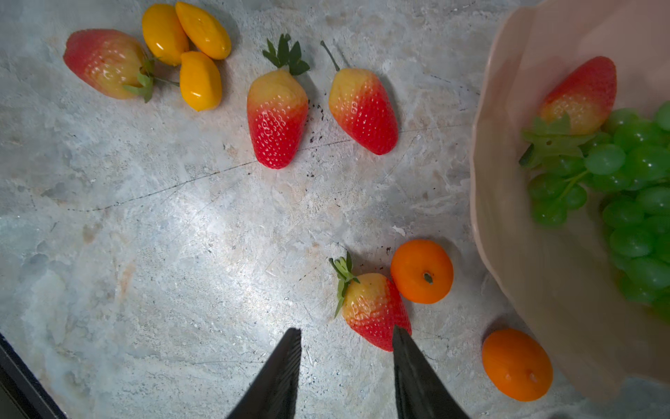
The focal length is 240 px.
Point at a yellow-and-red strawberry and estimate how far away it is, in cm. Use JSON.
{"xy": [359, 103], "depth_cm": 15.3}
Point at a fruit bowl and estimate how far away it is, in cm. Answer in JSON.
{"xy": [605, 341], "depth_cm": 14.4}
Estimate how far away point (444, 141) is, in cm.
18.5
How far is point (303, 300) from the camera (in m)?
0.18
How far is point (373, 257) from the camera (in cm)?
18.5
